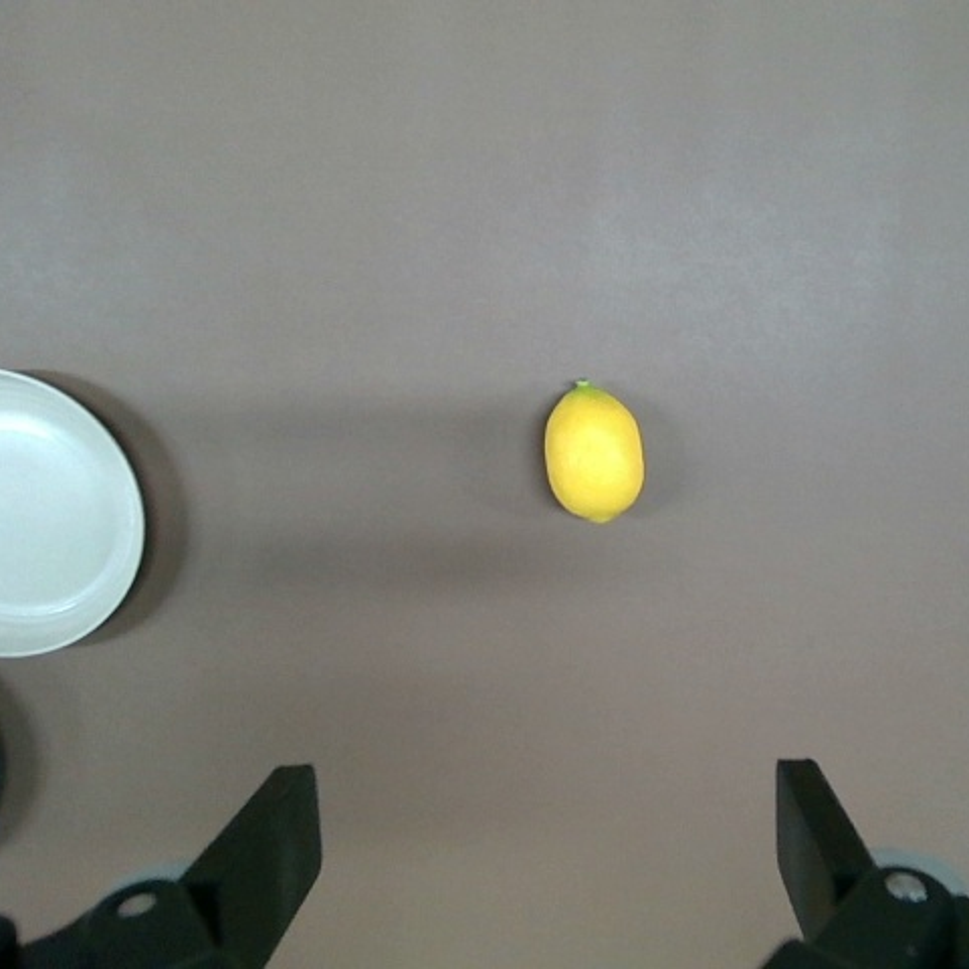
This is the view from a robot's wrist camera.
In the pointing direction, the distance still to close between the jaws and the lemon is 338 millimetres.
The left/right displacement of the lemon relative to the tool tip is 9 millimetres right.
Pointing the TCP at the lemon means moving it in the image up.
